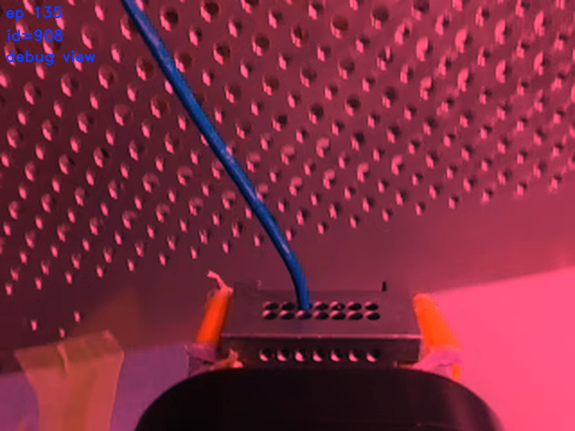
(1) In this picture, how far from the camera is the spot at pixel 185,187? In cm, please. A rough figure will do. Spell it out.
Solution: Thirty-two centimetres
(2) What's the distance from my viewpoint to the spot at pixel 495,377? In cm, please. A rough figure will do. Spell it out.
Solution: Forty centimetres
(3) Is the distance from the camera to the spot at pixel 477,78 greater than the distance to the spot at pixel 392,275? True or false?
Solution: False
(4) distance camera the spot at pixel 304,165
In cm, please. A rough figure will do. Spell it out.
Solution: Thirty-one centimetres
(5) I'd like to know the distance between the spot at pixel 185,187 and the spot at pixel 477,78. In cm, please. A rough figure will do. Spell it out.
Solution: Seventeen centimetres
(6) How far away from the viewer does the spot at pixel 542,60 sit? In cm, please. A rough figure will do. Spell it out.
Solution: Twenty-eight centimetres
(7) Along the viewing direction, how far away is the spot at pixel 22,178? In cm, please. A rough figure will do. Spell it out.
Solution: Thirty-one centimetres
